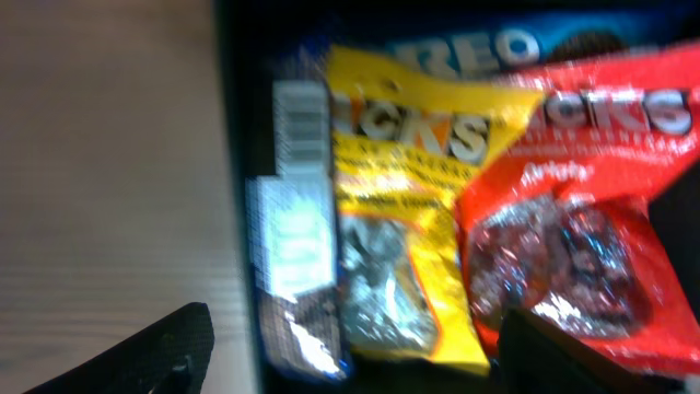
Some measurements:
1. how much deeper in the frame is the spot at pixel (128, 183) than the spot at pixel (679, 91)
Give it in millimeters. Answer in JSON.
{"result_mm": 39}
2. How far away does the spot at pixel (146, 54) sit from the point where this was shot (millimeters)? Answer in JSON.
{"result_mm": 167}
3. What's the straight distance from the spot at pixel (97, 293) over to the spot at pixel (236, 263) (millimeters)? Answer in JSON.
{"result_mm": 79}
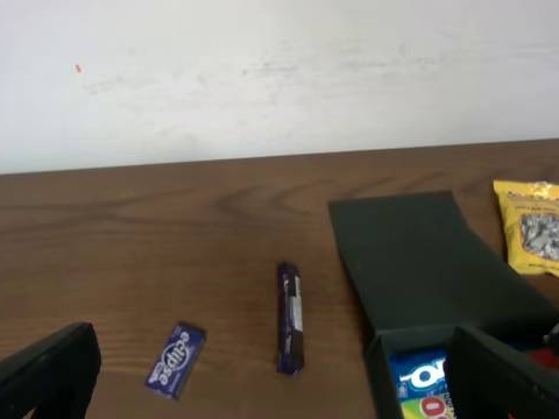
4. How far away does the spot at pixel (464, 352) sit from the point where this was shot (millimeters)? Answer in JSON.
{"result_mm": 88}
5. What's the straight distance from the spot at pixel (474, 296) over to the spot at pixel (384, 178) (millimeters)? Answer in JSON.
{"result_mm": 252}
